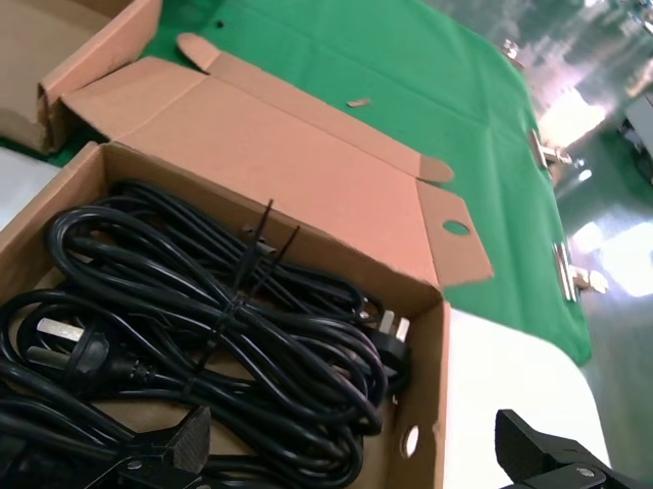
The range from the camera to the spot at [541, 367] is 14.2 inches.
The distance separating the spot at [324, 472] and the spot at [165, 192] is roughly 7.5 inches.
The depth at the spot at [311, 241] is 10.5 inches.
For the spot at [544, 30] versus the spot at [413, 356], the deeper object is the spot at [544, 30].
